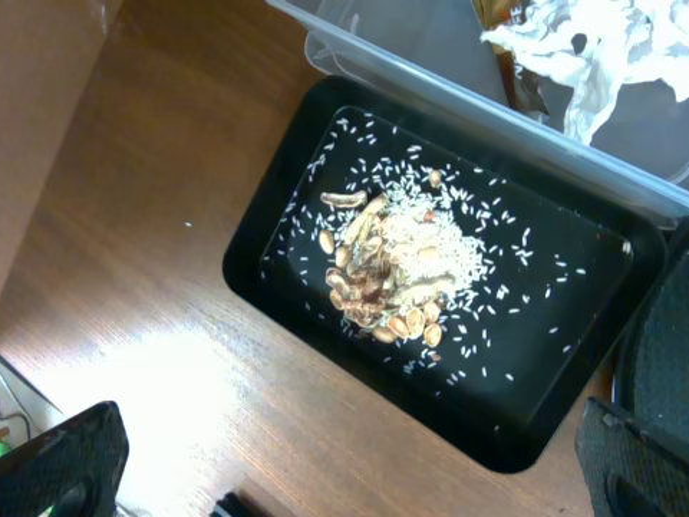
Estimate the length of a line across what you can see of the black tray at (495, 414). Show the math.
True span: about 28.0 cm
Edge pixels: (278, 152), (597, 364)
Span in pixels = sqrt((597 - 278)^2 + (364 - 152)^2) = 383 px
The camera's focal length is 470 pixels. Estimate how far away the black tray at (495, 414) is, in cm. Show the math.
Distance from the camera = focal length * true span / span in pixels = 470 * 28.0 / 383 = 34.4 cm
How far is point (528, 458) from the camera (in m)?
0.302
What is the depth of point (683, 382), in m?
0.302
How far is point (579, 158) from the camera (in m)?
0.248
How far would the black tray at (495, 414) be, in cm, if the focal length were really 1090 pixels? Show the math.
Distance from the camera = focal length * true span / span in pixels = 1090 * 28.0 / 383 = 79.7 cm
